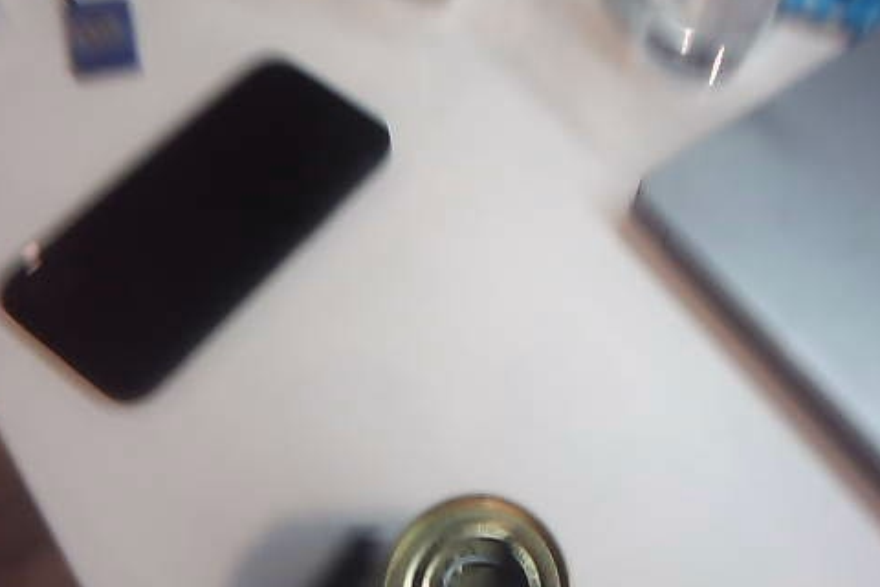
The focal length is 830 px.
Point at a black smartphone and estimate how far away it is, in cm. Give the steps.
Pixel: (160, 257)
Opposite edges: (55, 353), (323, 85)
Size in the image = sqrt((323 - 55)**2 + (353 - 85)**2) = 379 px
Physical size ~ 16.3 cm
Depth = focal length * physical size / size in the image = 830 * 16.3 / 379 = 35.7 cm
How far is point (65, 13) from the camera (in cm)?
42.3
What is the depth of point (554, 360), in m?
0.346
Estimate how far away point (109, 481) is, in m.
0.310
